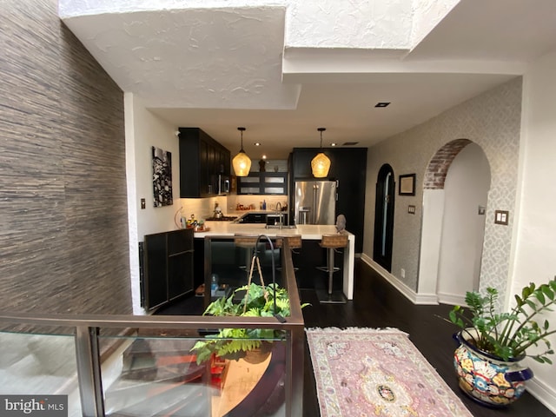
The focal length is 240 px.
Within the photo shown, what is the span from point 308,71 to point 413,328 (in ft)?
9.42

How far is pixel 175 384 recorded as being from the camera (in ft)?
3.59

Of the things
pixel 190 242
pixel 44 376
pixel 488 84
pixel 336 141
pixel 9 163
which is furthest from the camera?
pixel 336 141

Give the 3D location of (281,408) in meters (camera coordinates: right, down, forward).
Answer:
(0.01, 0.79, 0.93)

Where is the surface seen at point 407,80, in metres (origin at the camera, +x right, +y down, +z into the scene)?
(1.08, -1.07, 1.98)

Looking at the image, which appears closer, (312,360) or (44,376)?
(44,376)

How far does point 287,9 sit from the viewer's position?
1623 millimetres

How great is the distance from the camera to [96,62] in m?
2.12

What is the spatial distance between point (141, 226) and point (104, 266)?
58cm

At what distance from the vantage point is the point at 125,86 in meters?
2.43

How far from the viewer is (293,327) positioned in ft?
2.75

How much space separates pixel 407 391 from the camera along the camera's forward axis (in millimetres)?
1834

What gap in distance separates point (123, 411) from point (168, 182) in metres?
2.77

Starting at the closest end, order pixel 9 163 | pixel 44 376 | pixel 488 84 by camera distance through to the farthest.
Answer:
pixel 44 376
pixel 9 163
pixel 488 84

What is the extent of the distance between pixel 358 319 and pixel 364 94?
2531 mm

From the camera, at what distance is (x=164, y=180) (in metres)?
3.24

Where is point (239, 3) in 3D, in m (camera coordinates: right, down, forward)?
(-0.27, -1.42, 1.64)

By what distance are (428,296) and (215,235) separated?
10.0 feet

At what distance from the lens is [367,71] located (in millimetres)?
1827

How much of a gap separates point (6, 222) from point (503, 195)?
3707 millimetres

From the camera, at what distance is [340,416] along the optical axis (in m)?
1.63

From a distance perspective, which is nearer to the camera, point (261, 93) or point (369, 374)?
point (369, 374)
